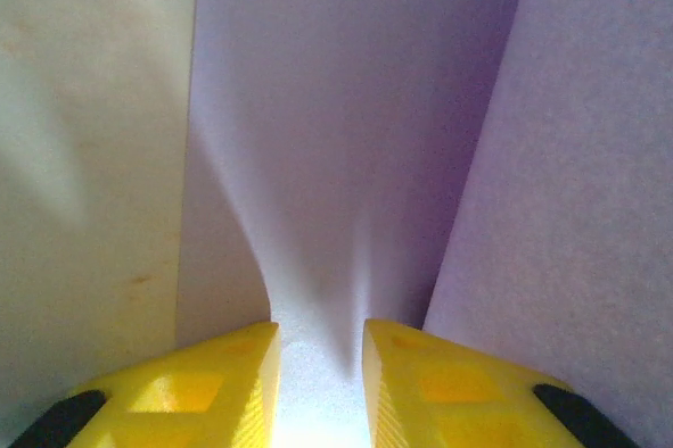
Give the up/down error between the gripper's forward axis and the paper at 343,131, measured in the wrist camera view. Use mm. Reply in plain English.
Aligning the fingers with the paper at 343,131, as seen in the wrist camera, takes a vertical move of 44 mm up.
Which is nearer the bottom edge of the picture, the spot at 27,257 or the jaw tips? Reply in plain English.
The jaw tips are nearer the bottom of the picture than the spot at 27,257.
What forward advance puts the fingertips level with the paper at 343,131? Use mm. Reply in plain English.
Looking down the gripper's axis, the fingertips are behind the paper at 343,131 by 8 mm.
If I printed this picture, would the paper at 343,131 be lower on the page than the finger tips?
No.
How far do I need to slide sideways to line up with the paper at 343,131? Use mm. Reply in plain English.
The horizontal offset in the image from the tool tip to the paper at 343,131 is 5 mm to the right.
